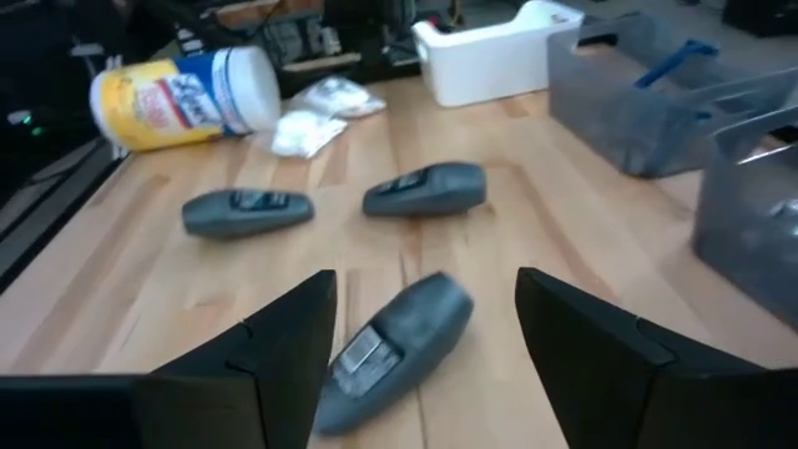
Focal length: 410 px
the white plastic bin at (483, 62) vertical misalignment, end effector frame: 6 cm up
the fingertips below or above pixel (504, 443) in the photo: above
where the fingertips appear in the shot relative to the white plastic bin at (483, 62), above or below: below
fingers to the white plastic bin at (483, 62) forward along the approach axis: 43 cm
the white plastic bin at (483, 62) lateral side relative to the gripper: right
